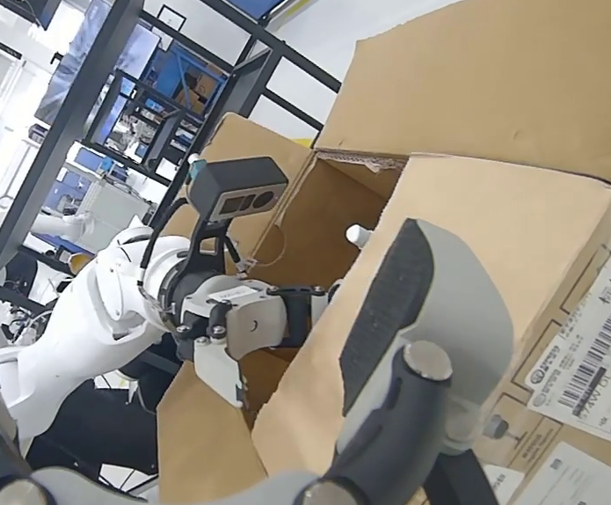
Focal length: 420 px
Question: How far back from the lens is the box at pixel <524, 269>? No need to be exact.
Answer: 224 millimeters

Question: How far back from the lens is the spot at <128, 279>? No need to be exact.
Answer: 393 millimeters

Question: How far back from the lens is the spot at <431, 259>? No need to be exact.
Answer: 91 millimeters

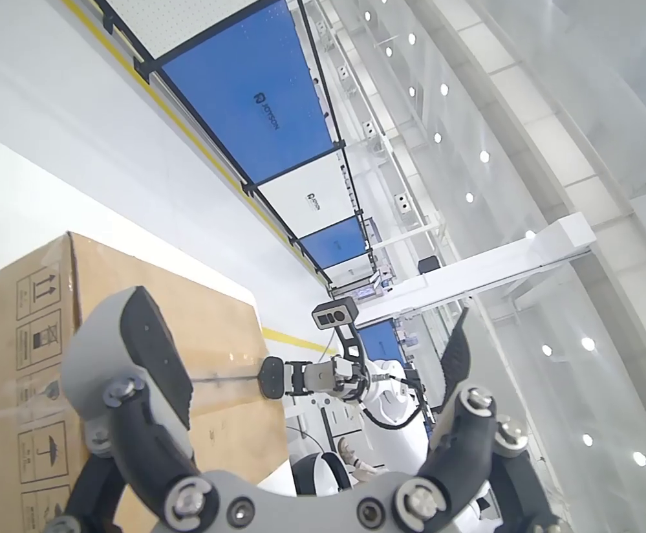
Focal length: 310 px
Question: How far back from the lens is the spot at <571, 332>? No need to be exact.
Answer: 4876 millimeters

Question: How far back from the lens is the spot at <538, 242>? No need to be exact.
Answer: 4804 millimeters

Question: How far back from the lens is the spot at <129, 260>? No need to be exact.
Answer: 269 millimeters

